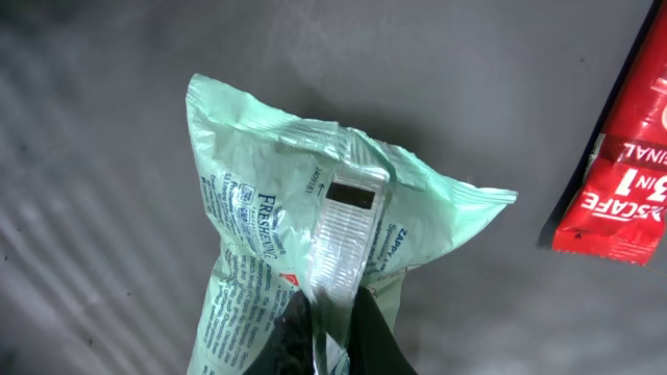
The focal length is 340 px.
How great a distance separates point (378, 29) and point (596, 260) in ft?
0.365

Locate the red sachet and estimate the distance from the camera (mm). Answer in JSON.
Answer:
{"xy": [624, 156], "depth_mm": 99}

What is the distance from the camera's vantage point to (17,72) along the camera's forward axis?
0.336ft

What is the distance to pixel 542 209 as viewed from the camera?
0.114 m

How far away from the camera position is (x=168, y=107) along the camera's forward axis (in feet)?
0.345

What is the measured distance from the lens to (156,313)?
0.428 ft

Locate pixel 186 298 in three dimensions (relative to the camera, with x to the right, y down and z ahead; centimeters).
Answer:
(-5.7, 4.2, 12.8)

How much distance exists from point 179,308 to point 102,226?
41mm

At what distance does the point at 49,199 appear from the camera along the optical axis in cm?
11.6

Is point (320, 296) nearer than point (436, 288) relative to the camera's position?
Yes

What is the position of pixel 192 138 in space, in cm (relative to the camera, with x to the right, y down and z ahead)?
(-4.2, -1.5, 9.9)

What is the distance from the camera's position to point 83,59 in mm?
101

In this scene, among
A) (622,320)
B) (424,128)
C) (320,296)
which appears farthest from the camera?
(622,320)

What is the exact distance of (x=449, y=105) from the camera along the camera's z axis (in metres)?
0.104

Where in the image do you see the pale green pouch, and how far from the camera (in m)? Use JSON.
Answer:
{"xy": [273, 223], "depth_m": 0.094}

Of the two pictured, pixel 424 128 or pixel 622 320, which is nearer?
pixel 424 128

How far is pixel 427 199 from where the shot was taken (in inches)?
3.95

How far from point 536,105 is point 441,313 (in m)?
0.081
